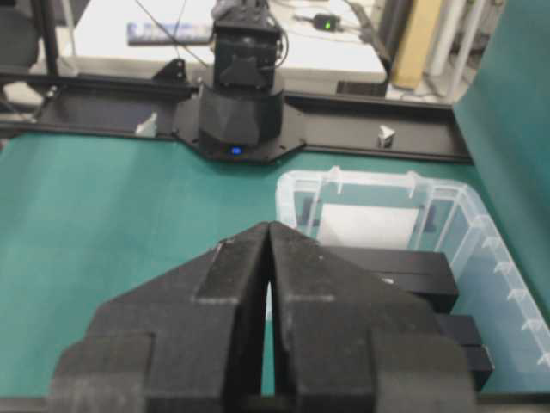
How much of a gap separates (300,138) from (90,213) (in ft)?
1.003

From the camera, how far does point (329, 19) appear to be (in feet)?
4.032

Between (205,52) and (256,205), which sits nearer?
(256,205)

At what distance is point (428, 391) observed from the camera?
77mm

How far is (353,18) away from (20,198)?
3.004ft

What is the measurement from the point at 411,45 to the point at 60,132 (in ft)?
7.663

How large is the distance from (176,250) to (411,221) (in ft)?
0.814

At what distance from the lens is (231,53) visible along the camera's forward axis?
693 millimetres

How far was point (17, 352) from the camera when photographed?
1.601ft

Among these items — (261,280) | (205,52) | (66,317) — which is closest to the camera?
(261,280)

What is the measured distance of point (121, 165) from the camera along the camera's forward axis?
71.6cm

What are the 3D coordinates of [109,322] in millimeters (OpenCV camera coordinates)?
(-25, 16, 85)

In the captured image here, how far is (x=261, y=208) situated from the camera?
672 mm

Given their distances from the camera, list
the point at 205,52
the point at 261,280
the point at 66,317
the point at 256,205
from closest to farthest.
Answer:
the point at 261,280 → the point at 66,317 → the point at 256,205 → the point at 205,52

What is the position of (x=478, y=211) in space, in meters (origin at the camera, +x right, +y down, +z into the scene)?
(0.182, -0.002, 0.493)

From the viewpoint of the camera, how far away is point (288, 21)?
4.096 feet

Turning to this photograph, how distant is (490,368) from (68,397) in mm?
419

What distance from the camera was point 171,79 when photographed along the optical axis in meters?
0.891

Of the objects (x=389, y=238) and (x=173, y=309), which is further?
(x=389, y=238)

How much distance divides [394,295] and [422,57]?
291.6 cm

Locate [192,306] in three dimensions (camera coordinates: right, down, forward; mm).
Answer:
(-13, 15, 90)

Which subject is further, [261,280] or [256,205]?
[256,205]

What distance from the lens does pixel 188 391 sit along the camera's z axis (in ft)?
0.254
